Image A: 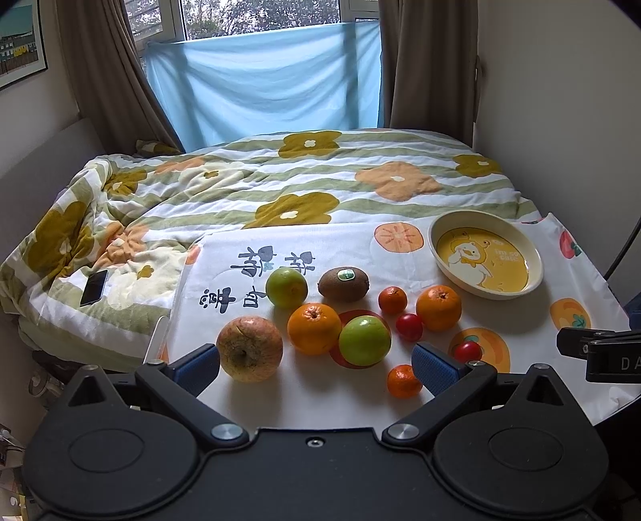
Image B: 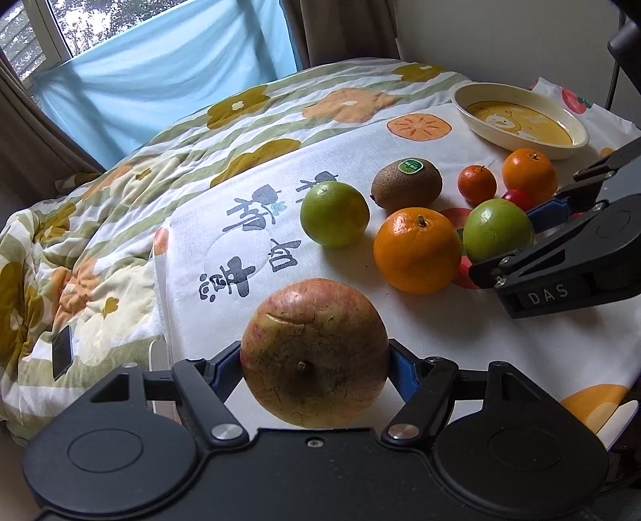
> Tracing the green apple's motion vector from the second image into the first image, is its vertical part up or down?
Down
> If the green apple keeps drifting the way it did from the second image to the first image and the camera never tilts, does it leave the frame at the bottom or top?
Bottom
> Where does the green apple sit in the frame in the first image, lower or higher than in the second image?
Lower
